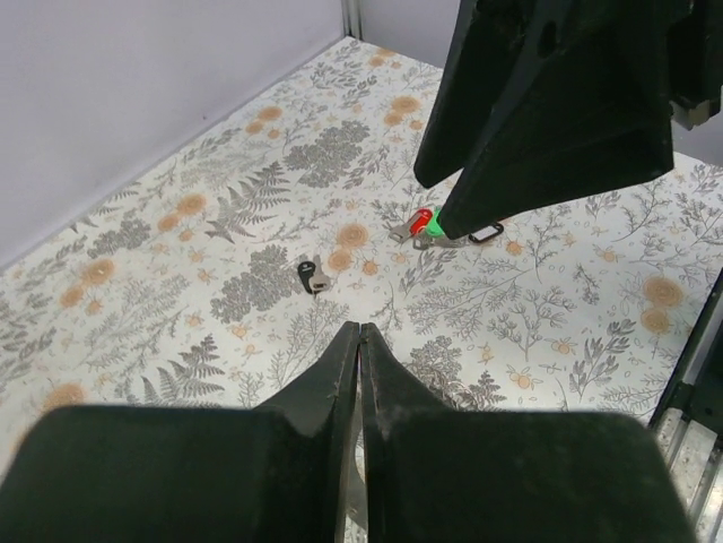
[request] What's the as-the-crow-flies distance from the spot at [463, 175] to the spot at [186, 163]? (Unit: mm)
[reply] The distance is about 603 millimetres.
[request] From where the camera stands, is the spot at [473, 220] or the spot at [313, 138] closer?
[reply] The nearer one is the spot at [473, 220].
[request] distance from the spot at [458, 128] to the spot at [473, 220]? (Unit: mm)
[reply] Straight line: 45 millimetres.
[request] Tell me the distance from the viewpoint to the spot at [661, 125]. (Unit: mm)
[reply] The camera is 131 millimetres from the spot at [661, 125].
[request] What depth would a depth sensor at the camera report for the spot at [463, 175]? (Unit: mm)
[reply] Roughly 158 millimetres from the viewpoint.
